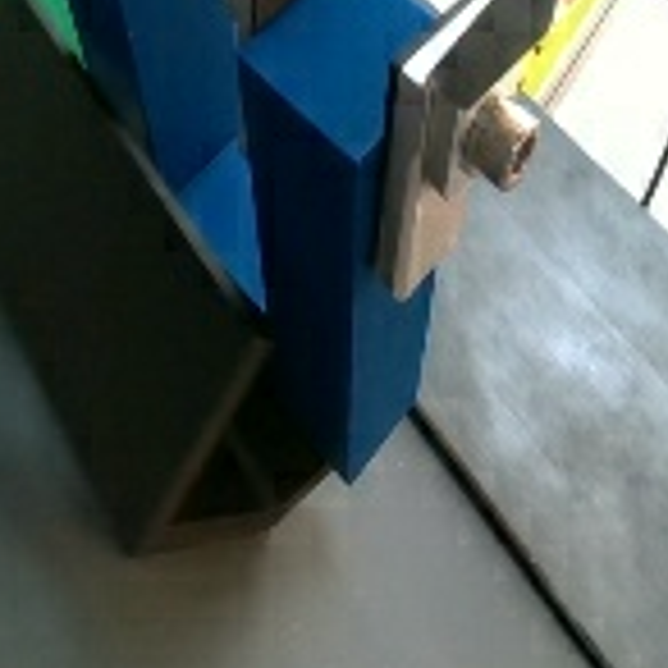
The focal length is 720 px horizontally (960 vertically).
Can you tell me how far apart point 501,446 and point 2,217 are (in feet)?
0.850

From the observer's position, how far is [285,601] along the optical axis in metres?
0.188

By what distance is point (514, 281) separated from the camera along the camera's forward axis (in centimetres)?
41.6

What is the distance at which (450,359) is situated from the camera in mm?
388

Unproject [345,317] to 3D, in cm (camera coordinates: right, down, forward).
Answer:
(0.2, -0.2, 14.6)

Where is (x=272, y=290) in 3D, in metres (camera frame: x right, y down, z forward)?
(-0.014, -0.007, 0.164)

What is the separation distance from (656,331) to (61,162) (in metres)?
0.345

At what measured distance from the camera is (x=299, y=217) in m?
0.139

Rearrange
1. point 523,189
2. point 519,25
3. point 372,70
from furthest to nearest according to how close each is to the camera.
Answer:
point 523,189
point 372,70
point 519,25

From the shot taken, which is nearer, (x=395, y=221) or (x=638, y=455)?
(x=395, y=221)

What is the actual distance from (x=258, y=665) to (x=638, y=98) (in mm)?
2028

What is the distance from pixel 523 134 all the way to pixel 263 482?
0.384 feet

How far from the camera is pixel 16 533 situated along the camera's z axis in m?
0.136

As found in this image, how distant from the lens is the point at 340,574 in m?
0.218

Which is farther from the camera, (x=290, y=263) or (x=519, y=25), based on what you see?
(x=290, y=263)

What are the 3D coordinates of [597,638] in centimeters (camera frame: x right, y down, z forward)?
(11.8, 10.2, 32.6)

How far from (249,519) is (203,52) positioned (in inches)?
3.63

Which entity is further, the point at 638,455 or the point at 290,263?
the point at 638,455

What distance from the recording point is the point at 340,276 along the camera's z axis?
5.49 inches

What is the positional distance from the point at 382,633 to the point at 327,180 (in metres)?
0.123

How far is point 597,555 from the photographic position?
13.55 inches

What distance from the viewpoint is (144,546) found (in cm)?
15.6

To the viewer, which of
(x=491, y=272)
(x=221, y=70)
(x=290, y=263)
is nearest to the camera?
(x=290, y=263)
